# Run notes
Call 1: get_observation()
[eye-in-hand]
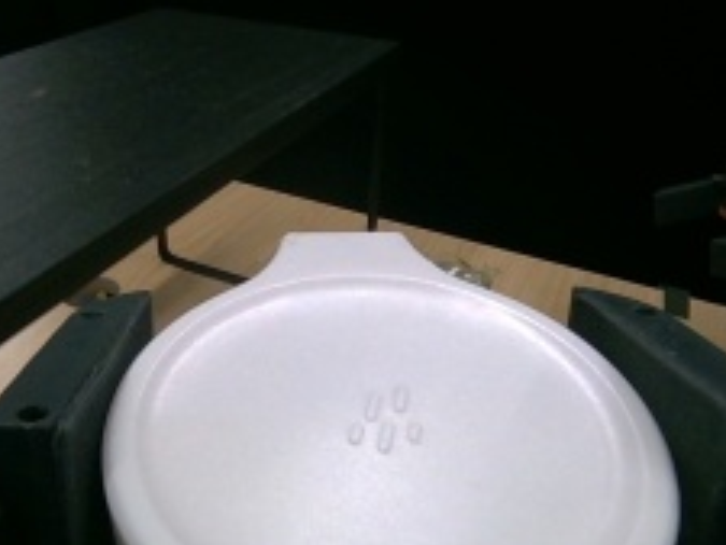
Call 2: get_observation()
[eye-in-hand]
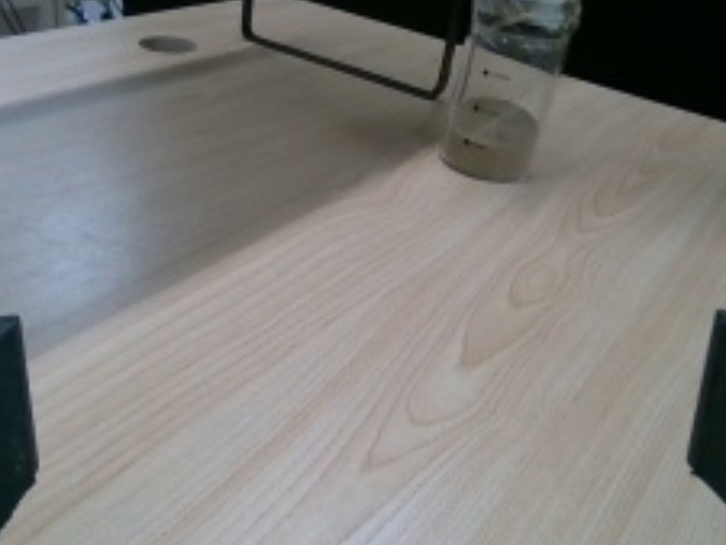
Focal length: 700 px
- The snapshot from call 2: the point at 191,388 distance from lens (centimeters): 29.1
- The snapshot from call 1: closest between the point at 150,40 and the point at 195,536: point at 195,536
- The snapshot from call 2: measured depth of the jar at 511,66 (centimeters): 50.7
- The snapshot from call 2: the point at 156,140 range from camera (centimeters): 50.6
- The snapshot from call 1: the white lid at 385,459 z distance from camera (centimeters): 7.2
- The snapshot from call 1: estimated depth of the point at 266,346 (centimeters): 8.3
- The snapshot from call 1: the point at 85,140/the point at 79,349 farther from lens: point at 85,140
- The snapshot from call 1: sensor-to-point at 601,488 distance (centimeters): 7.2
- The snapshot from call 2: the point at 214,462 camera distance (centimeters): 25.9
